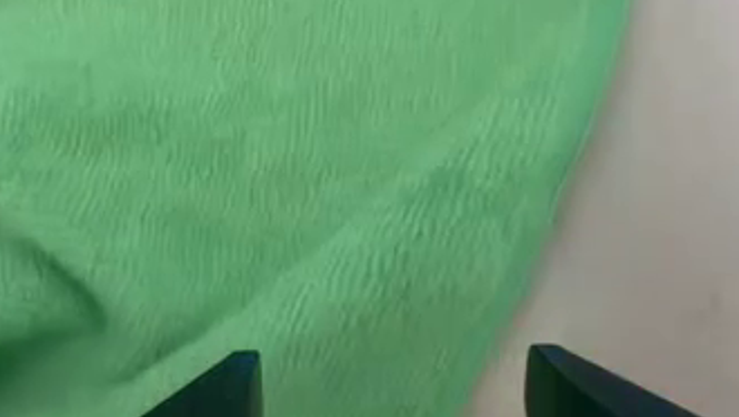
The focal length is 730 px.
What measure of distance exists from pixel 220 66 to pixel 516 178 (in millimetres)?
65

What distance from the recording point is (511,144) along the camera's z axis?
0.14 m

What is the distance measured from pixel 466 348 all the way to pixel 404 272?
0.060 ft

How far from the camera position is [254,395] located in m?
0.09

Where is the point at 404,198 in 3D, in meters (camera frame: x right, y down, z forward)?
(0.006, -0.002, 0.138)

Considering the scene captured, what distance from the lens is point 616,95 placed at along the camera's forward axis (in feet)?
0.46

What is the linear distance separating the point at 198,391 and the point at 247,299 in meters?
0.06

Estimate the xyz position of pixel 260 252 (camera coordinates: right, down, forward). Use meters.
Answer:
(-0.022, 0.009, 0.144)

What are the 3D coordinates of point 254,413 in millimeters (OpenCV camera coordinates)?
(-15, 27, 93)

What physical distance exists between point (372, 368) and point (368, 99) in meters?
0.05

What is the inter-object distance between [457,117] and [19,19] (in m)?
0.10

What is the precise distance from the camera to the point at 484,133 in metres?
0.14

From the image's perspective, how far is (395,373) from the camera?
0.437 ft

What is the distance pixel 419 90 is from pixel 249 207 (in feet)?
0.14

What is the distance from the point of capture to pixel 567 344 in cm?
13.3

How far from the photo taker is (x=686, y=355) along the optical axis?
0.13 metres

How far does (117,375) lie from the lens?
0.14 metres

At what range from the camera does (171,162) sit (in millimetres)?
148
